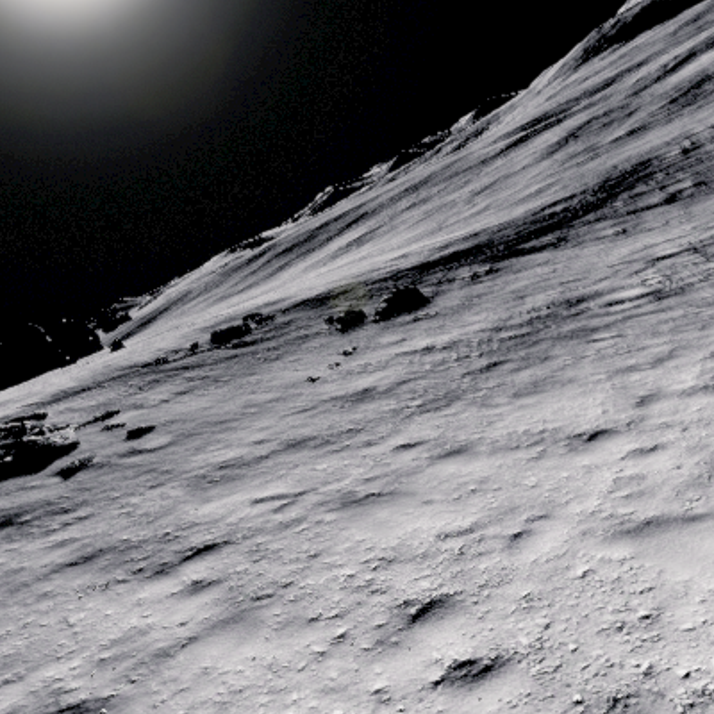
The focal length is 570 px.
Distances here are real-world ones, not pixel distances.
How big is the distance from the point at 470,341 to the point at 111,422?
11122 mm

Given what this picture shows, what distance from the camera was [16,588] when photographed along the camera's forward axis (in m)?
8.88

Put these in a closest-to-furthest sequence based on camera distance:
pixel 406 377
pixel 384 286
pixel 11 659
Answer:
pixel 11 659 → pixel 406 377 → pixel 384 286

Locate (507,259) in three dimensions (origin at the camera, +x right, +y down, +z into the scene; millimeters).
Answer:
(7435, -4692, 27574)

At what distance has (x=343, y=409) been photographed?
1385 centimetres

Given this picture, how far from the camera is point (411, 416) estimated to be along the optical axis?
38.6 feet

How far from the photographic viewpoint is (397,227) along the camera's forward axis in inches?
2685

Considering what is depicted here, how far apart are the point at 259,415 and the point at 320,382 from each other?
7.76ft

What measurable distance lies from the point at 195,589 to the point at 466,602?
3.65 metres

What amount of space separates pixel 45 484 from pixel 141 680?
32.5 feet

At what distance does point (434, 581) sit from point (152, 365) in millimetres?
23636

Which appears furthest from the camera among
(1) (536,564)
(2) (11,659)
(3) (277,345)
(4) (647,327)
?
(3) (277,345)

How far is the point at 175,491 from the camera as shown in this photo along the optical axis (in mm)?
11219

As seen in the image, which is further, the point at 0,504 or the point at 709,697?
the point at 0,504

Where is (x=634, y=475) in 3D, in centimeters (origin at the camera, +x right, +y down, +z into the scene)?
(340, 145, 653)

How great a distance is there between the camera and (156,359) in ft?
89.7

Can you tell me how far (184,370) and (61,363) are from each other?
212 feet

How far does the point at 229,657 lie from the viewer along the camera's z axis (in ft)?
18.2

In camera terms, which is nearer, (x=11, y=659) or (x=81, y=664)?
(x=81, y=664)

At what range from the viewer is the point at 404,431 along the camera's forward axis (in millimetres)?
10951

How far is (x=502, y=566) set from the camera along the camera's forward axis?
18.4 feet

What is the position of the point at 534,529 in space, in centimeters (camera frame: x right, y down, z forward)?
(201, 194, 611)

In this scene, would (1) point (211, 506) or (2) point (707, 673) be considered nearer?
(2) point (707, 673)
